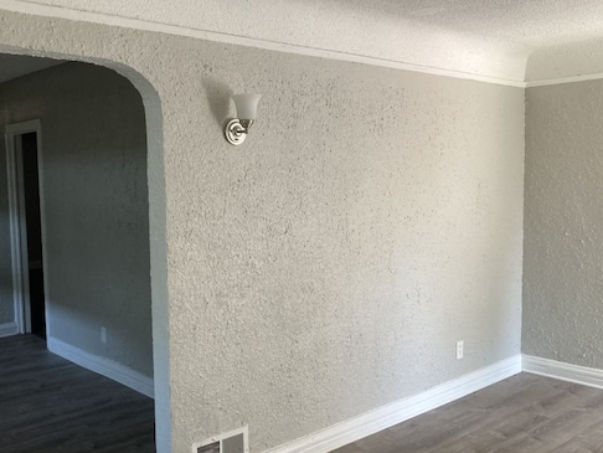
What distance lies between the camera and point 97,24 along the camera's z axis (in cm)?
244

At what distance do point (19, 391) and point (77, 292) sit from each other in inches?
35.2

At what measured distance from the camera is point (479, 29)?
3.87 metres

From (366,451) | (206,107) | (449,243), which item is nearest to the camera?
(206,107)

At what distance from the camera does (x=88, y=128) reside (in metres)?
4.68

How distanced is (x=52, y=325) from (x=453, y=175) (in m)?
3.45

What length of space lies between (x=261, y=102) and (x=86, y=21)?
0.90m

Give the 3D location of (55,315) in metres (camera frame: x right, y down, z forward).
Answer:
(-2.04, 0.74, 5.26)

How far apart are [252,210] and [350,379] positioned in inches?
46.0

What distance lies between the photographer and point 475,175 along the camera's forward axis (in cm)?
431

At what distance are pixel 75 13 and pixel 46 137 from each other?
306 cm

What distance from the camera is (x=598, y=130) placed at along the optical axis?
4.41 metres

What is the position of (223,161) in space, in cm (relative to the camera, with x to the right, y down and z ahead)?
(-35, -29, 290)

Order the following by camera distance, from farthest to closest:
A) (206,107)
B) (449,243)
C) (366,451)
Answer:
1. (449,243)
2. (366,451)
3. (206,107)

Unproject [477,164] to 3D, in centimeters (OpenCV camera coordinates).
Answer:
(114, -40, 432)

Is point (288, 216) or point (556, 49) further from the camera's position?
point (556, 49)

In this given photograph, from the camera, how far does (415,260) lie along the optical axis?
12.8 ft

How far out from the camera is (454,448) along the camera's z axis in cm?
350

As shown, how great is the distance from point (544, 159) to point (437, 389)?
1799mm

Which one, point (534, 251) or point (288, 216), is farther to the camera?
point (534, 251)

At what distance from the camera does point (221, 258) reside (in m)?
2.91

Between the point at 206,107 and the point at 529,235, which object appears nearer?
the point at 206,107

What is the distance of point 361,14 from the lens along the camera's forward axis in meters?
3.40
